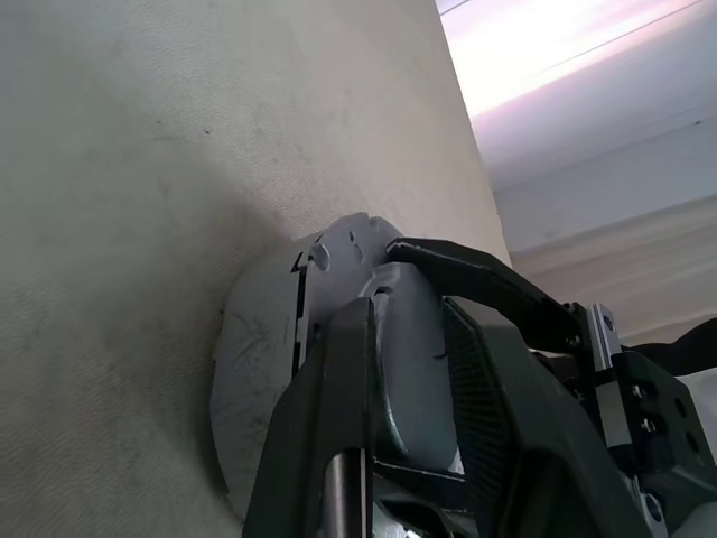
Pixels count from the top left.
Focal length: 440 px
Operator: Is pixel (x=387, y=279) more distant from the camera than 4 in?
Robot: Yes.
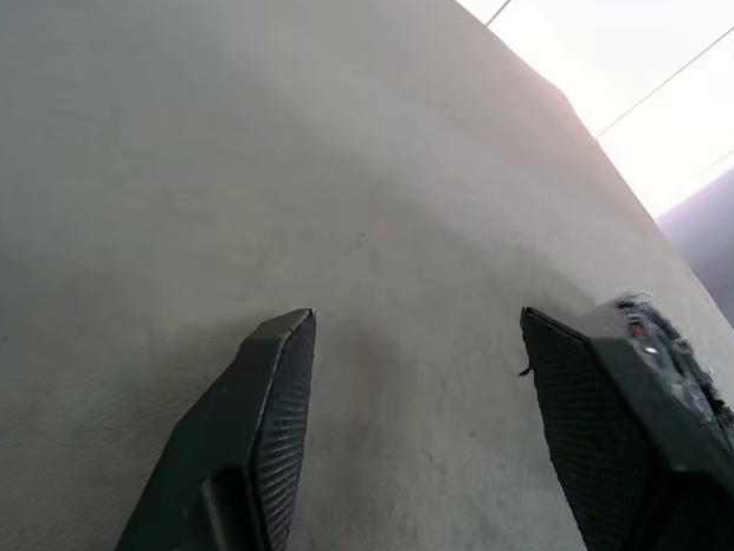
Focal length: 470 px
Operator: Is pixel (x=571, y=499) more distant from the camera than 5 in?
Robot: No.
